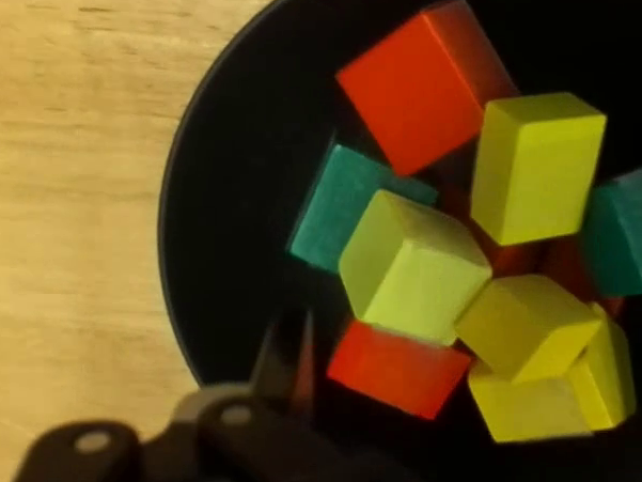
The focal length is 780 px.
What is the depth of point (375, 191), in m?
0.24
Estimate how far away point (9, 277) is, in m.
0.30
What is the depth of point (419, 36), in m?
0.21
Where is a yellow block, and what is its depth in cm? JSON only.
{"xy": [526, 325], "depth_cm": 21.7}
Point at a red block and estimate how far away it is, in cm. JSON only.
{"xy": [421, 84], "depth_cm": 22.1}
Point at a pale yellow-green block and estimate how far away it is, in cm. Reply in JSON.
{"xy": [539, 130], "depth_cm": 20.1}
